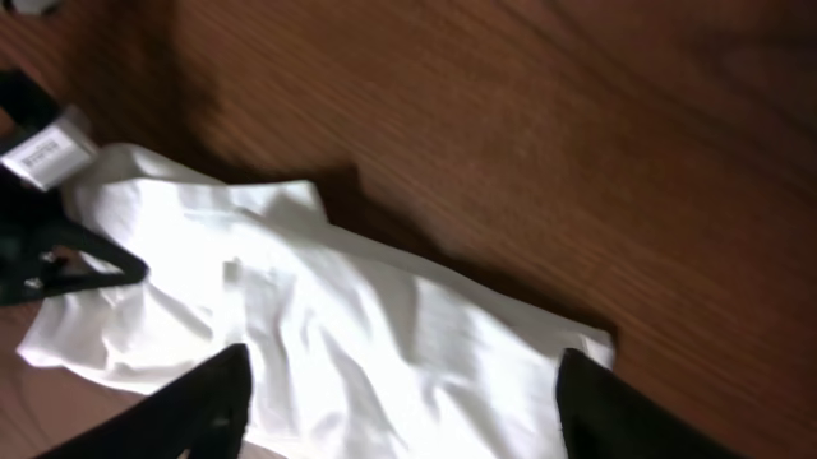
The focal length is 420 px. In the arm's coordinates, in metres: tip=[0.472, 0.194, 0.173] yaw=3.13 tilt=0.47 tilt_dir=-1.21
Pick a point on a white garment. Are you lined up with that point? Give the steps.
White garment: pixel (404, 358)
Where the gripper would land: (453, 286)
Gap right in the picture ≈ -0.027 m
Gap up in the picture ≈ -0.041 m
Picture right, in the arm's axes = (cos(yaw), sin(yaw)) = (cos(3.13), sin(3.13)) = (-1.000, 0.012)
Picture up, in the arm's axes = (-sin(yaw), cos(yaw)) = (-0.012, -1.000)
Move = gap right · picture right + gap up · picture up = -0.027 · (-1.000, 0.012) + (-0.041) · (-0.012, -1.000) = (0.027, 0.041) m
Target = tip + move = (0.472, 0.194) + (0.027, 0.041) = (0.499, 0.235) m
Distance to move = √(0.027² + 0.041²) = 0.049 m
Lined up (within 0.02 m)? 0.049 ≥ 0.02, so no
